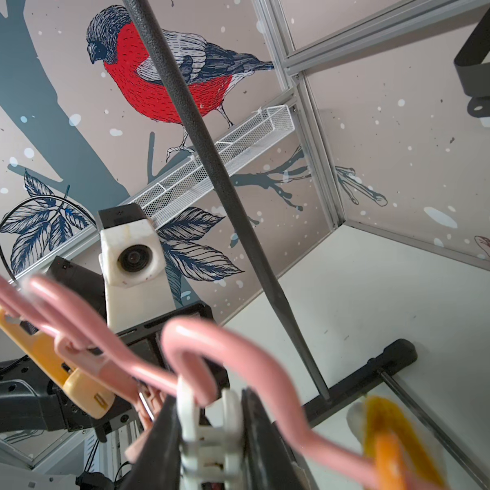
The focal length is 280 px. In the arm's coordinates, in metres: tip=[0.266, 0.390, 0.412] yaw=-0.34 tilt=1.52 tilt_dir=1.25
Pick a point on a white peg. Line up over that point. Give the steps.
White peg: at (209, 440)
Going straight down, the gripper lands at: (211, 399)
Offset right in the image ≈ 0.003 m
Offset up in the image ≈ -0.016 m
Image right, in the arm's axes = (cos(yaw), sin(yaw)) = (cos(-0.34), sin(-0.34)) = (0.943, -0.333)
Image up, in the arm's axes = (-sin(yaw), cos(yaw)) = (0.333, 0.943)
Move = offset right × image right + offset up × image up = 0.003 × (0.943, -0.333) + (-0.016) × (0.333, 0.943) = (-0.002, -0.016) m
Goal = tip + move = (0.266, 0.390) + (-0.002, -0.016) = (0.264, 0.374) m
Distance to move = √((-0.002)² + (-0.016)²) = 0.016 m
Lined up already (within 0.02 m)? 0.016 < 0.02, so yes
